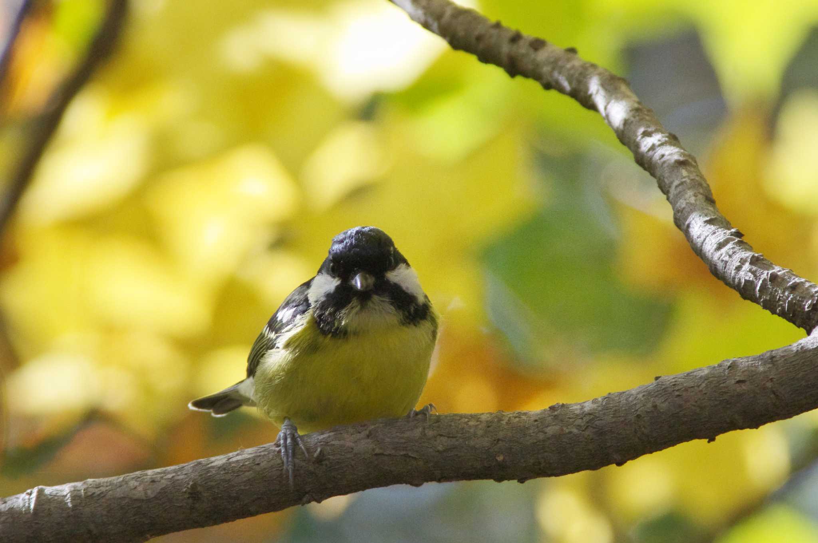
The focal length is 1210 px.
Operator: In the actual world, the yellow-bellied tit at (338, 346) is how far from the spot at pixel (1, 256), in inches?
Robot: 4.5 in
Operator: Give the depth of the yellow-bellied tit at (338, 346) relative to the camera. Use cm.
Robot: 33.2 cm
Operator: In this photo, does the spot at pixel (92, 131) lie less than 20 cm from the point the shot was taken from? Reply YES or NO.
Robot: NO
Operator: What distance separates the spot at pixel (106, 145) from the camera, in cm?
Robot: 37.0 cm
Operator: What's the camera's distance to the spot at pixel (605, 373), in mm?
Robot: 371 mm
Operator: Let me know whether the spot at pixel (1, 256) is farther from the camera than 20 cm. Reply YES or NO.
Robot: YES
